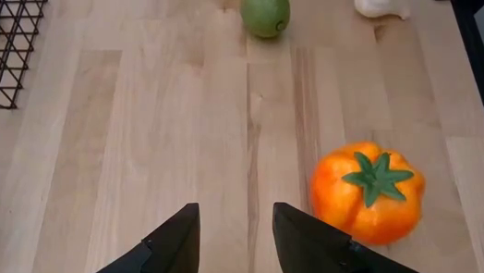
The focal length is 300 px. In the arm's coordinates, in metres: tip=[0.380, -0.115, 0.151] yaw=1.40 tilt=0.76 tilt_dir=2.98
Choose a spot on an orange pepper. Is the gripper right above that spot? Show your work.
Orange pepper: at (367, 184)
Where the gripper would land: (222, 265)
Error right in the image ≈ 0.099 m
Error up in the image ≈ 0.046 m
Image right, in the arm's axes = (cos(yaw), sin(yaw)) = (cos(1.40), sin(1.40)) = (0.170, 0.985)
Image up, in the arm's axes = (-sin(yaw), cos(yaw)) = (-0.985, 0.170)
Move = error right × image right + error up × image up = 0.099 × (0.170, 0.985) + 0.046 × (-0.985, 0.170) = (-0.028, 0.105) m
New position = tip + move = (0.380, -0.115) + (-0.028, 0.105) = (0.352, -0.010) m
Length of the move = √((-0.028)² + 0.105²) = 0.109 m
Lined up (within 0.02 m)? 0.109 ≥ 0.02, so no
